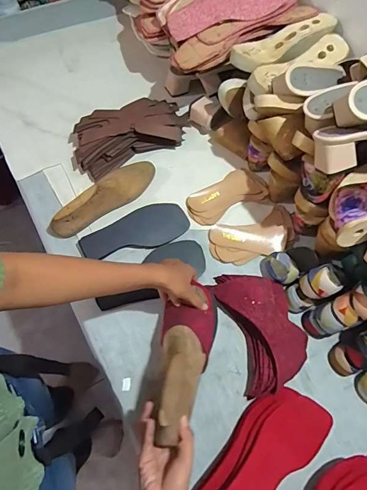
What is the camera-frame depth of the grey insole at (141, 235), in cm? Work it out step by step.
Edge pixels: (81, 254), (184, 213)
Actual size across the line of sight ≈ 22.1 cm
Size in the image = √((184 - 81)² + (254 - 213)²) = 111 px
Focal length ≈ 360 px
Depth = focal length × actual size / size in the image = 360 × 22.1 / 111 = 71.7 cm
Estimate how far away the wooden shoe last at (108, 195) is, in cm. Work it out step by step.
Edge pixels: (48, 230), (155, 168)
Actual size across the line of sight ≈ 24.9 cm
Size in the image = √((155 - 48)² + (230 - 168)²) = 124 px
Depth = focal length × actual size / size in the image = 360 × 24.9 / 124 = 72.3 cm
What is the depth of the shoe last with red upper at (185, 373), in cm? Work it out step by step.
Edge pixels: (196, 283), (162, 448)
Actual size across the line of sight ≈ 26.1 cm
Size in the image = √((196 - 162)² + (448 - 283)²) = 168 px
Depth = focal length × actual size / size in the image = 360 × 26.1 / 168 = 55.9 cm
